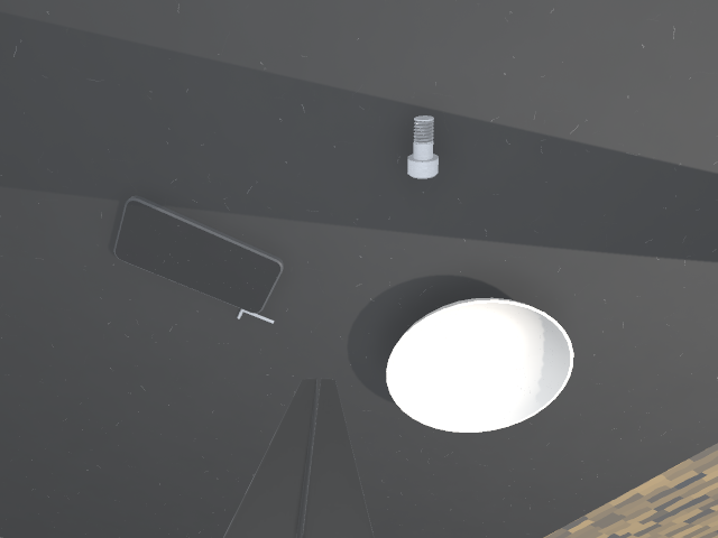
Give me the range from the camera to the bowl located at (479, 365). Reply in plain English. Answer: Approximately 472 mm.
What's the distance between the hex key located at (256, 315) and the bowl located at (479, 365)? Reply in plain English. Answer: Close to 252 mm.
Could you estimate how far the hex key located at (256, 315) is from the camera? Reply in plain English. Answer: The hex key located at (256, 315) sits about 441 mm away.
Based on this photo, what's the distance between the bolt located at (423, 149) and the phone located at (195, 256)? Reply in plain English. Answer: My estimate is 230 mm.
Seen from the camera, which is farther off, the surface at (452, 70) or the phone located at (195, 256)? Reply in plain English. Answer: The phone located at (195, 256) is the farther one.
